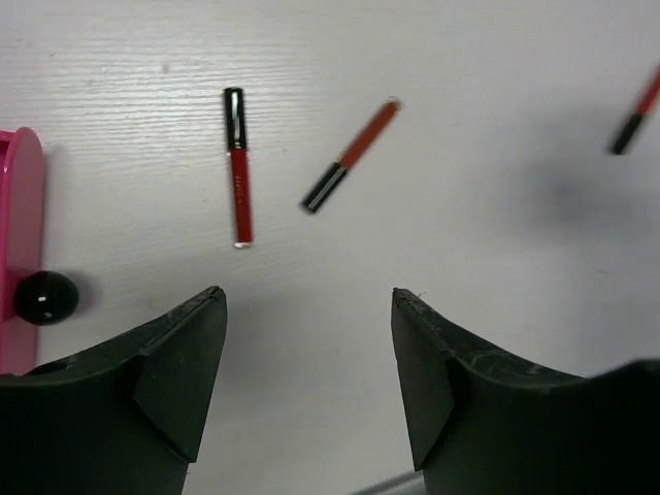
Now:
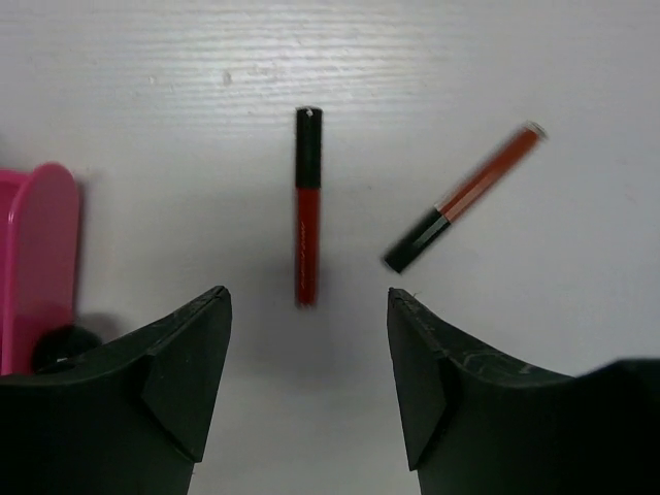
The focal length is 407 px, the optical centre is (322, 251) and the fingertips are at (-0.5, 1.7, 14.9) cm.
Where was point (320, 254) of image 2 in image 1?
[251, 202]
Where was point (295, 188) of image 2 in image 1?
[227, 150]
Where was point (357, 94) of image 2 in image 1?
[267, 79]
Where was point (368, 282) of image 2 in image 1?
[290, 224]
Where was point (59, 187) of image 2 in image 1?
[31, 153]
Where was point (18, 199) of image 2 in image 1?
[8, 154]
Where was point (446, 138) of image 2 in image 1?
[335, 111]
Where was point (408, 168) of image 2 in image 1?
[311, 134]
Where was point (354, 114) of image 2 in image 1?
[266, 95]
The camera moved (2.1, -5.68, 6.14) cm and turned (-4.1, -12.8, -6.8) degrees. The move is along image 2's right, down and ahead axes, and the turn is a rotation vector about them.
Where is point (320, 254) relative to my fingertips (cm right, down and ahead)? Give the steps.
In image 1: (251, 202)
Lens distortion: small
With the camera's turn undone = (251, 202) rotated by (4.1, 12.8, 6.8) degrees = (350, 170)
Disparity in y = 170 − 254 = -84 px
Pixels from centre = 170 − 251 = -81 px
Depth = (focal length × move down − pixels from centre × move ahead) ÷ disparity = (407 × (-5.68) − (-81) × 6.14) ÷ (-84) = (-2311.76 − (-497.34)) ÷ (-84) = -1814.42 ÷ (-84) = 21.6 cm
Right of the camera = (x − centre x) × depth ÷ focal length = (320 − 322) × 21.6 ÷ 407 = -0.1 cm
Down from the camera = (y − centre y) × depth ÷ focal length = (254 − 251) × 21.6 ÷ 407 = 0.2 cm
Offset = (right, down, depth) − fingertips = (-0.1, 0.2, 21.6) − (-0.5, 1.7, 14.9) = (0.4, -1.5, 6.7) cm
Would the fingertips close on that exact spot? no
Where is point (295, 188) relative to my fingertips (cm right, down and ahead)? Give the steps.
In image 1: (227, 150)
Lens distortion: small
With the camera's turn undone = (227, 150) rotated by (4.1, 12.8, 6.8) degrees = (333, 116)
Disparity in y = 116 − 188 = -72 px
Pixels from centre = 116 − 251 = -135 px
Depth = (focal length × move down − pixels from centre × move ahead) ÷ disparity = (407 × (-5.68) − (-135) × 6.14) ÷ (-72) = (-2311.76 − (-828.9)) ÷ (-72) = -1482.86 ÷ (-72) = 20.6 cm
Right of the camera = (x − centre x) × depth ÷ focal length = (295 − 322) × 20.6 ÷ 407 = -1.4 cm
Down from the camera = (y − centre y) × depth ÷ focal length = (188 − 251) × 20.6 ÷ 407 = -3.2 cm
Offset = (right, down, depth) − fingertips = (-1.4, -3.2, 20.6) − (-0.5, 1.7, 14.9) = (-0.9, -4.9, 5.7) cm
Would the fingertips close on that exact spot? no
